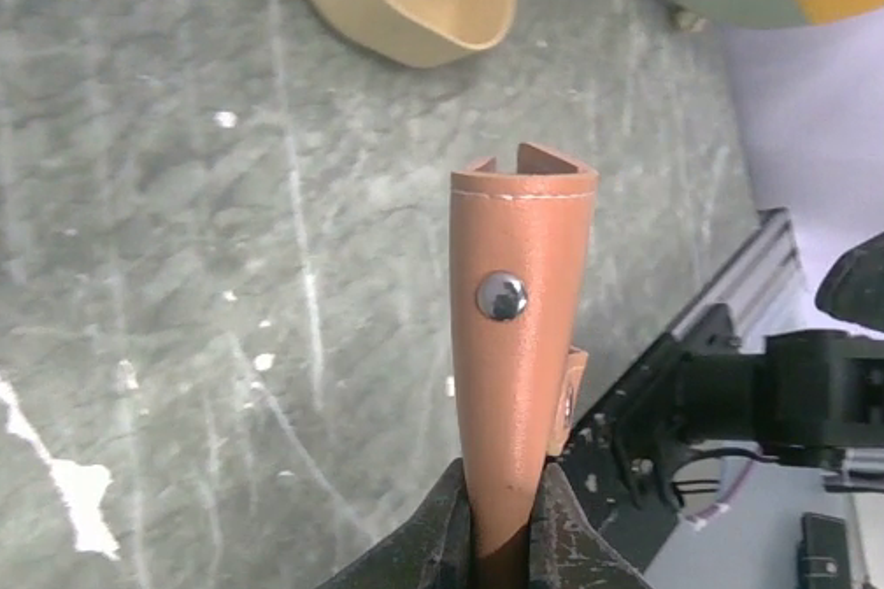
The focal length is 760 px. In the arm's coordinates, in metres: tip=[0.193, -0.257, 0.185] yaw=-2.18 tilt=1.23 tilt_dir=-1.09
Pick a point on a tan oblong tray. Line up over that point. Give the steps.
Tan oblong tray: at (404, 20)
Spot straight below the gripper: (114, 464)
Offset right in the picture ≈ 0.080 m
Offset up in the picture ≈ 0.184 m
Picture right, in the arm's axes = (cos(yaw), sin(yaw)) = (cos(-2.18), sin(-2.18)) = (-0.572, -0.820)
Picture up, in the arm's axes = (-sin(yaw), cos(yaw)) = (0.820, -0.572)
Move = offset right * picture right + offset up * picture up = 0.080 * (-0.572, -0.820) + 0.184 * (0.820, -0.572) = (0.105, -0.171) m
Target = tip + move = (0.193, -0.257) + (0.105, -0.171) = (0.298, -0.428) m
Length of the move = sqrt(0.105^2 + (-0.171)^2) = 0.201 m
Lined up to begin with (within 0.02 m)? 0.201 >= 0.02, so no
